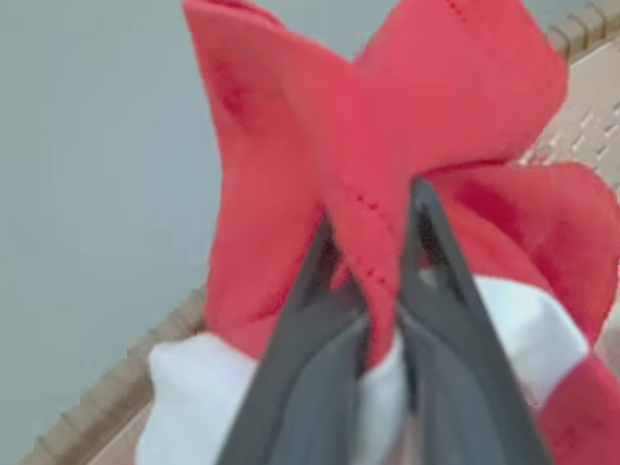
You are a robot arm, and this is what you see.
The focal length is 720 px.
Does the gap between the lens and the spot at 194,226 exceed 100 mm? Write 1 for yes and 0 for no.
1

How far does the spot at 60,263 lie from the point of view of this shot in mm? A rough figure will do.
approximately 327 mm

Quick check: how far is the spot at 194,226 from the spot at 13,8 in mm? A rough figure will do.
approximately 164 mm

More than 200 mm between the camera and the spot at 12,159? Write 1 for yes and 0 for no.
1

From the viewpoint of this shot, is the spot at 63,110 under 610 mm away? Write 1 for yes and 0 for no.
1

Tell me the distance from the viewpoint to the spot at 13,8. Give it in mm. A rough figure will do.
approximately 375 mm

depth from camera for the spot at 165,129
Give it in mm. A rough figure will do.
approximately 344 mm

